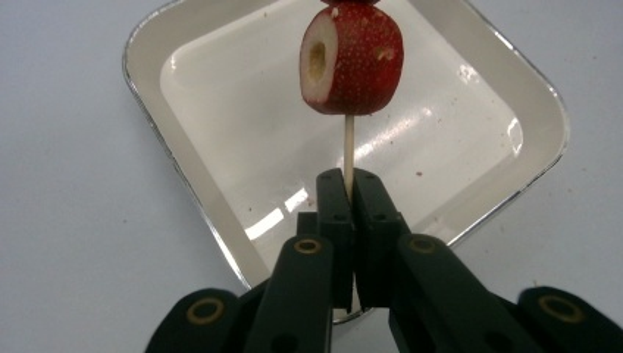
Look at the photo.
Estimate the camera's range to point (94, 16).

16.0cm

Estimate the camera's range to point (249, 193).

13.2cm

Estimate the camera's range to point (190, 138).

13.9cm

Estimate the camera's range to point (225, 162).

13.6cm

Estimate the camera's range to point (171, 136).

13.0cm

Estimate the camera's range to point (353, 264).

8.5cm

